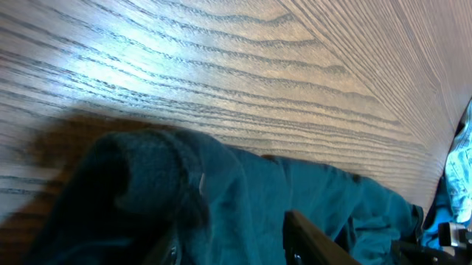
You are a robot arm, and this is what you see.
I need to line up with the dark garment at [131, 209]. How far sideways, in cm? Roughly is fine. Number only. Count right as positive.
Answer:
-4
